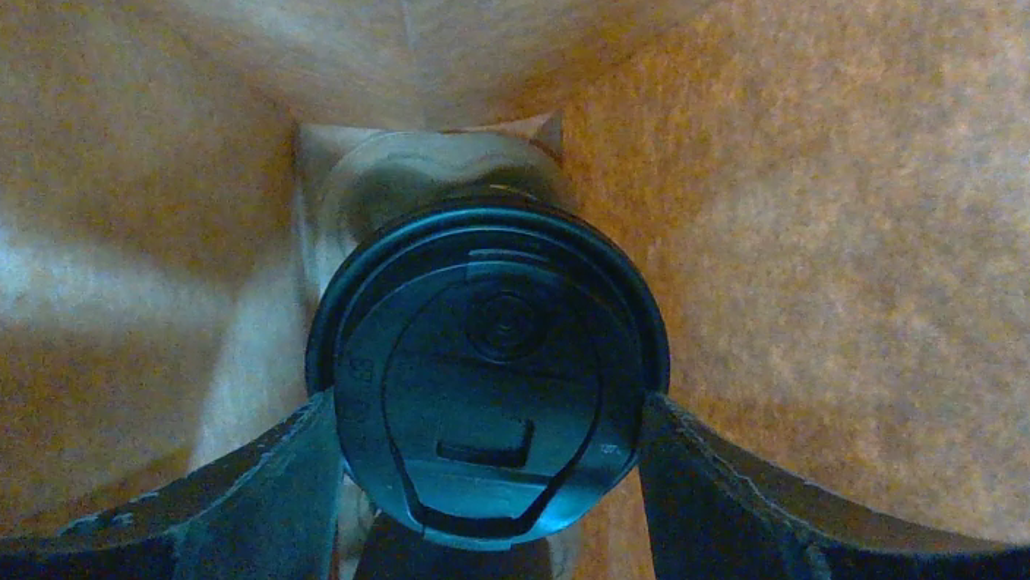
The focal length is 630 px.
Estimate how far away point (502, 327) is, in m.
0.135
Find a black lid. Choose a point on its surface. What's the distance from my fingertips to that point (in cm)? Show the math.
Where the fingertips would meet: at (492, 404), depth ~ 15.0 cm
Black lid: at (490, 353), depth ~ 13.7 cm
Ahead = object depth - fingertip depth = 13.7 - 15.0 = -1.3 cm
Right of the fingertips ~ 0.0 cm
Down from the fingertips ~ -1.2 cm
Distance = sqrt(ahead**2 + right**2 + down**2) = sqrt((-1.3)**2 + 0.0**2 + (-1.2)**2) = 1.8 cm
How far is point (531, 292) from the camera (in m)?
0.134
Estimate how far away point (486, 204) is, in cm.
13.7
